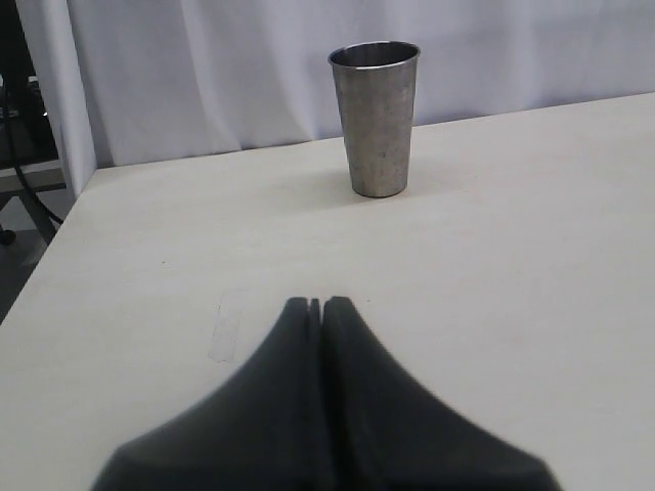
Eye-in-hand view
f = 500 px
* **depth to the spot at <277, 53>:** 62 cm
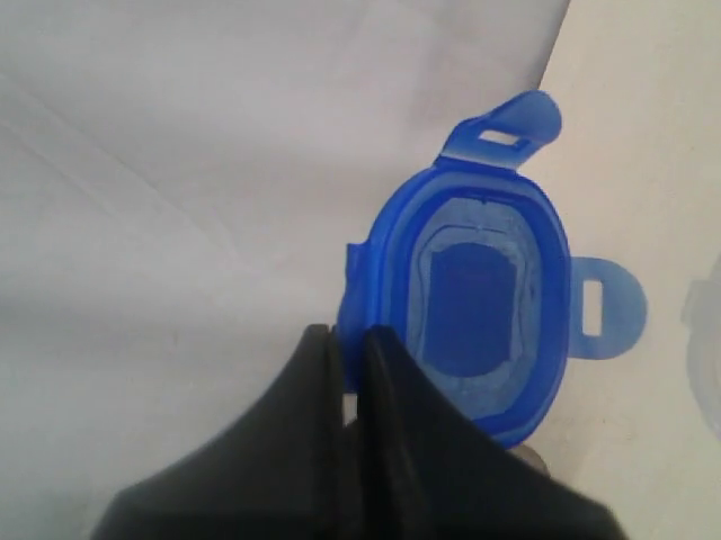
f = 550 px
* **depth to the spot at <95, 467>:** 47 cm
